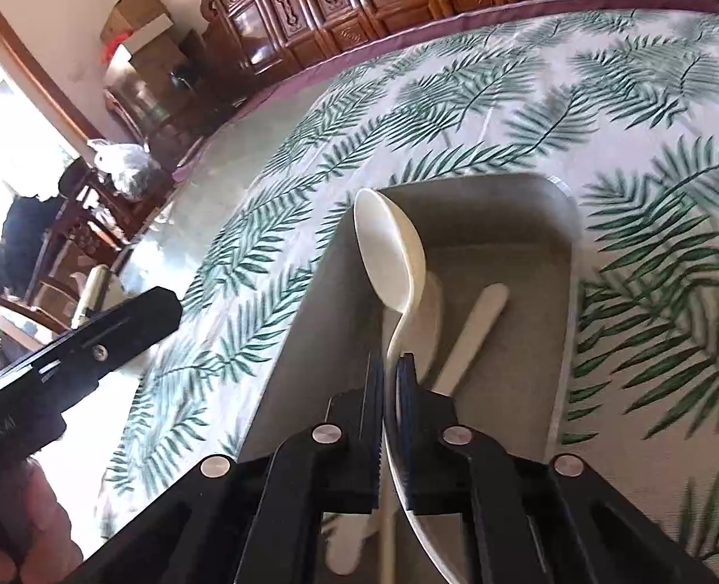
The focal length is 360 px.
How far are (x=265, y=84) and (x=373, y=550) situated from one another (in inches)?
69.76

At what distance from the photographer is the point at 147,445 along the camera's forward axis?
27.2cm

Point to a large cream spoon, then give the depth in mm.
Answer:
(392, 245), 152 mm

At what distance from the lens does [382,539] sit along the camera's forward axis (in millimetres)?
134

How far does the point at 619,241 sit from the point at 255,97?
163.7 cm

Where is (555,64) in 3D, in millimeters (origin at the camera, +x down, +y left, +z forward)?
(-228, -192, 264)

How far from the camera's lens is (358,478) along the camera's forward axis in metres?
0.071

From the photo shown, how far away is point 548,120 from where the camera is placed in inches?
8.91

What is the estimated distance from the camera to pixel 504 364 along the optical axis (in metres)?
0.155

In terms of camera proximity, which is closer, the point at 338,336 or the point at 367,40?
the point at 338,336

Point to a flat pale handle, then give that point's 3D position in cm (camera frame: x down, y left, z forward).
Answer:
(476, 332), at (2.1, -5.8, 17.0)

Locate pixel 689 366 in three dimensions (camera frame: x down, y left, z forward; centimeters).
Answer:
(3.5, -14.2, 10.3)

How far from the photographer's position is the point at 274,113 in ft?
2.044

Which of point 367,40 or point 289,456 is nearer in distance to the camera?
point 289,456

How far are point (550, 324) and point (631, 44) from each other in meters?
0.344

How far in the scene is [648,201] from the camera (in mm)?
150

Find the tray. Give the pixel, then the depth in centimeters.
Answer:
(299, 327), 16.9 centimeters

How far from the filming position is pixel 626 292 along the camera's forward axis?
13.8 centimetres

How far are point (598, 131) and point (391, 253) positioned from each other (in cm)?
18.9
